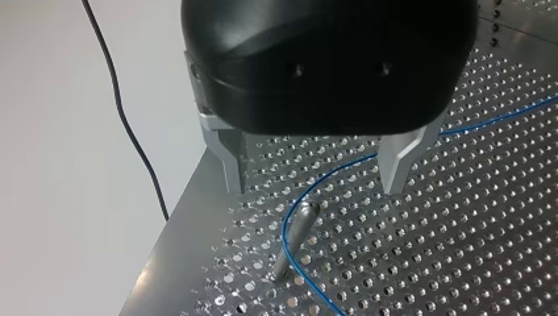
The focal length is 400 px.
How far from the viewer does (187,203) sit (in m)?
0.382

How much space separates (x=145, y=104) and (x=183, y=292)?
20.6 cm

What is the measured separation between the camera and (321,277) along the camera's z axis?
0.366 m

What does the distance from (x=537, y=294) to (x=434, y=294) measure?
10.5cm

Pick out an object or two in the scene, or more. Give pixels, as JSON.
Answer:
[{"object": "plain post", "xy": [292, 240]}, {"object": "cable", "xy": [341, 167]}]

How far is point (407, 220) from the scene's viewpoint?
403mm

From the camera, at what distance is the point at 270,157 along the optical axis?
416mm

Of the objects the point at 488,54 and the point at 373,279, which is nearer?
the point at 373,279

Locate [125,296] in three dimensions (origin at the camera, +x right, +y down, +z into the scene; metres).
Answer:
(-0.133, 0.107, 0.339)

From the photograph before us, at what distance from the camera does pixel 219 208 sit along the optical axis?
384 mm

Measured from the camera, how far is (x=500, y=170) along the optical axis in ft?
1.467

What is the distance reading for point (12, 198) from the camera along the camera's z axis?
1.208ft

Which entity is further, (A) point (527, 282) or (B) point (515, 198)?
(B) point (515, 198)

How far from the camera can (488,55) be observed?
0.533 metres

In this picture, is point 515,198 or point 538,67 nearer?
point 515,198

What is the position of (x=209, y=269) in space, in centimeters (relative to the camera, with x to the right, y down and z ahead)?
(-6.6, 8.8, 35.7)

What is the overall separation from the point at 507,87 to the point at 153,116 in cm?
43.1

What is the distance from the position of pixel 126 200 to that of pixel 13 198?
10.1 cm
